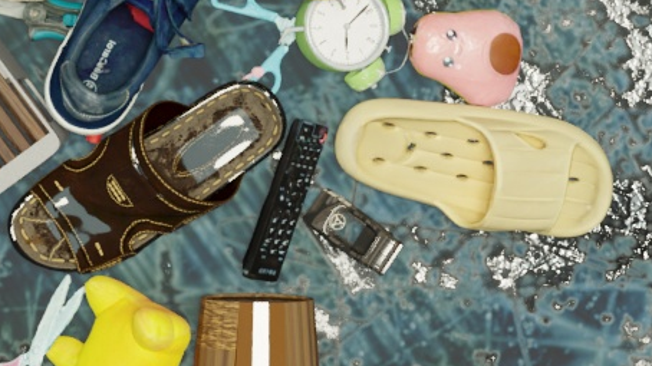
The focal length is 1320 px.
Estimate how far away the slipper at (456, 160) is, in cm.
117.8
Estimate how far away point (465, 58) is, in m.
1.175
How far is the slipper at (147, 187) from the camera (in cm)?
116.1
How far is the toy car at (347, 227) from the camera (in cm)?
118.4
